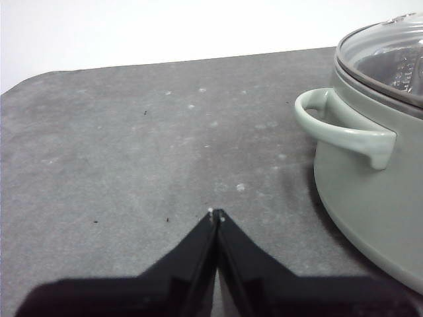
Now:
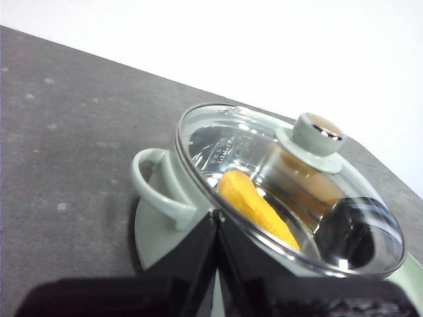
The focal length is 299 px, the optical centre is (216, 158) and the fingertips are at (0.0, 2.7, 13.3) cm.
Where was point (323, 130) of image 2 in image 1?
out of view
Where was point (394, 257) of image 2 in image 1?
out of view
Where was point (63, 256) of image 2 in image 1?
[255, 230]
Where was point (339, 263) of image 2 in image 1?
out of view
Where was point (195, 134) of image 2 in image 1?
[362, 66]
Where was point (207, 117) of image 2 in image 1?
[371, 45]
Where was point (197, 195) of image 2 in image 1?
[392, 116]
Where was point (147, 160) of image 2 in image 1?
[310, 105]
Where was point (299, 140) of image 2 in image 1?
out of view
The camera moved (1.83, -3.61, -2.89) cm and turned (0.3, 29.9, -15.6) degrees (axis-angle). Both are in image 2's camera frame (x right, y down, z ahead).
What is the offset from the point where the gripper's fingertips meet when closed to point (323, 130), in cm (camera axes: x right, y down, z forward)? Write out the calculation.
Same point in image 1: out of view, so can't triangulate
Depth by eye ≈ 26.0 cm
Right of the camera = (x - centre x) * depth / focal length = (323 - 216) * 26.0 / 299 = 9.3 cm
Down from the camera = (y - centre y) * depth / focal length = (130 - 158) * 26.0 / 299 = -2.4 cm
Offset = (right, down, depth) - fingertips = (9.3, -2.4, 26.0) - (0.0, 2.7, 13.3) = (9.3, -5.1, 12.7) cm
If I closed now, would that point be between the fingertips? no
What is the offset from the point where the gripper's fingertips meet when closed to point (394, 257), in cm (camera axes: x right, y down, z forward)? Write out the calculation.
Same point in image 1: out of view, so can't triangulate
Depth by eye ≈ 25.9 cm
Right of the camera = (x - centre x) * depth / focal length = (394 - 216) * 25.9 / 299 = 15.4 cm
Down from the camera = (y - centre y) * depth / focal length = (257 - 158) * 25.9 / 299 = 8.6 cm
Offset = (right, down, depth) - fingertips = (15.4, 8.6, 25.9) - (0.0, 2.7, 13.3) = (15.4, 5.9, 12.6) cm
If I closed now, would that point be between the fingertips? no
